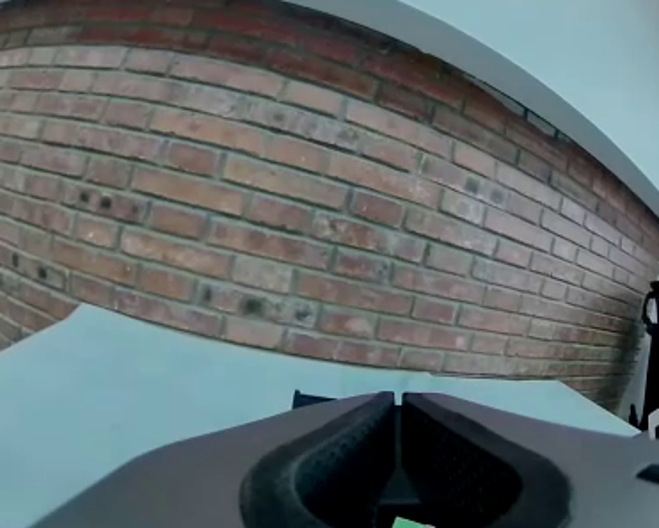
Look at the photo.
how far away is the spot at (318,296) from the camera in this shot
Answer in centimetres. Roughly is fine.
51 cm
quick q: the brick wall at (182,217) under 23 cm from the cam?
No
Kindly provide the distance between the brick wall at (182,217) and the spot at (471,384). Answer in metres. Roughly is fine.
0.68 m
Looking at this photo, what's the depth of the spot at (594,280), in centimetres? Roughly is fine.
57 cm
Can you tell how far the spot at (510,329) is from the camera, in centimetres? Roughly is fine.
56 cm
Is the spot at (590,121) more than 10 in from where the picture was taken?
Yes
